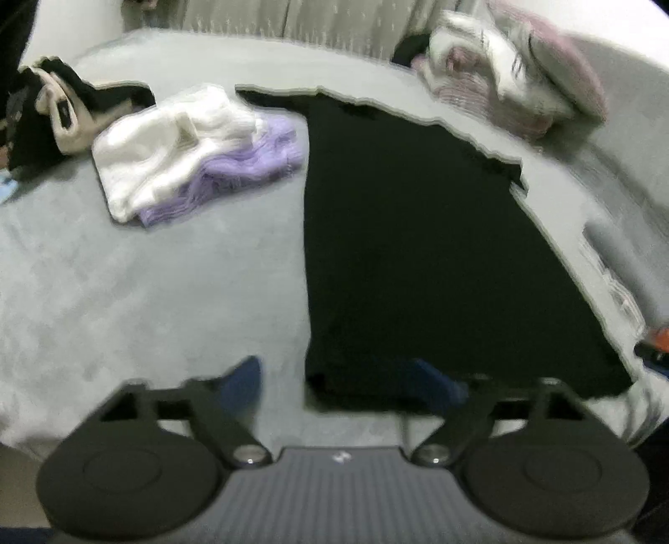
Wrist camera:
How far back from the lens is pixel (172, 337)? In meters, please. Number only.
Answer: 0.166
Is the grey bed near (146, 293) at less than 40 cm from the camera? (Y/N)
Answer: Y
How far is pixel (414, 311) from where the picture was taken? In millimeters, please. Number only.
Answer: 234
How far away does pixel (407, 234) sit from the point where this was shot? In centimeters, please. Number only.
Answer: 29.5
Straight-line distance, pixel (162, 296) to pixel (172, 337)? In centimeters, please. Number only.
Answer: 3.4
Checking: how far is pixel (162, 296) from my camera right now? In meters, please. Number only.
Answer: 0.181
